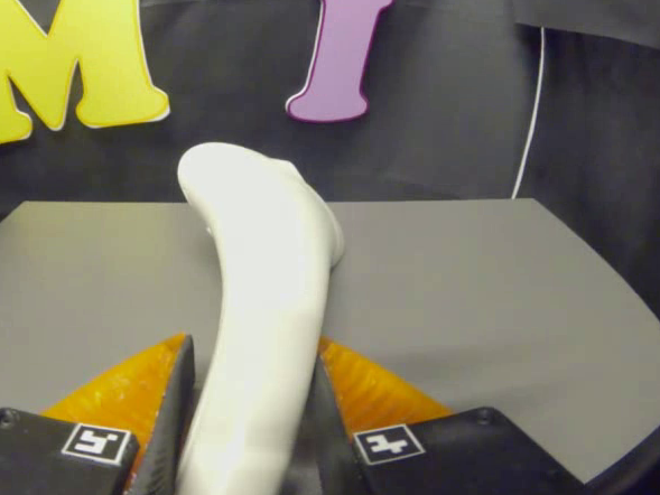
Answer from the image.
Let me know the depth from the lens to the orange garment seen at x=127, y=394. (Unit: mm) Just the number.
95

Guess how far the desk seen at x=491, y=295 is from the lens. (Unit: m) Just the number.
0.198

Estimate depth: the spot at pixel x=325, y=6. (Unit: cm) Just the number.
42.5

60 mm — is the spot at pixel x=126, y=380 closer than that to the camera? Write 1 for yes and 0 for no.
0

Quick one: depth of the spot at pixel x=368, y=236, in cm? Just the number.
25.0

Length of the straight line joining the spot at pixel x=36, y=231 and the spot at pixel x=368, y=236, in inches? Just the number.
10.3

